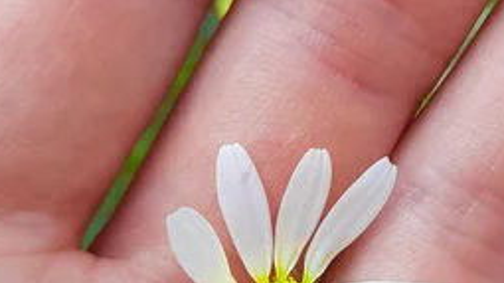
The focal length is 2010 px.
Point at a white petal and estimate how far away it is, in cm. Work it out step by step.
Position in the image: (246, 208)
Edge pixels: (230, 147), (261, 278)
Apparent span = √((261 - 230)² + (278 - 147)²) = 135 px
True span ≈ 1.2 cm
Depth = focal length · true span / apparent span = 2010 · 1.2 / 135 = 17.9 cm
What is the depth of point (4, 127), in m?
0.168
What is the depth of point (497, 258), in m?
0.176
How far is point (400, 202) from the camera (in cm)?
17.5
